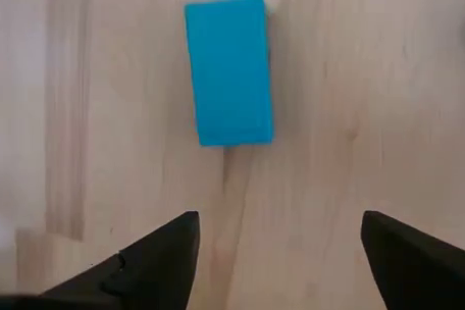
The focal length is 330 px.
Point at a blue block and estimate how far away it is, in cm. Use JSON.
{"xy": [225, 22], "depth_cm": 13.3}
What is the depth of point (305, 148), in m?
0.162
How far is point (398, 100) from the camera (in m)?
0.150
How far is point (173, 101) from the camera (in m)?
0.167
